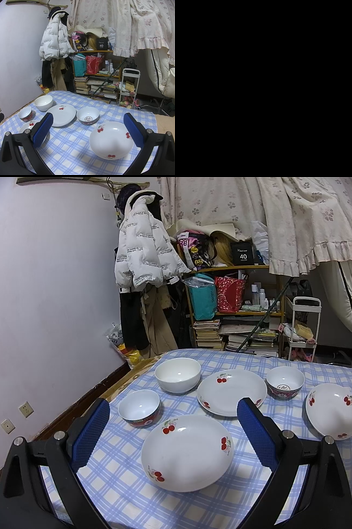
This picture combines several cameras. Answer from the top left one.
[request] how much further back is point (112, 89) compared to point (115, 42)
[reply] about 303 millimeters
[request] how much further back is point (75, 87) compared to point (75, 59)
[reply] about 273 millimeters
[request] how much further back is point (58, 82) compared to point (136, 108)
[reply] about 295 millimeters
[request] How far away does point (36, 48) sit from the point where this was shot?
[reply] about 1118 millimeters
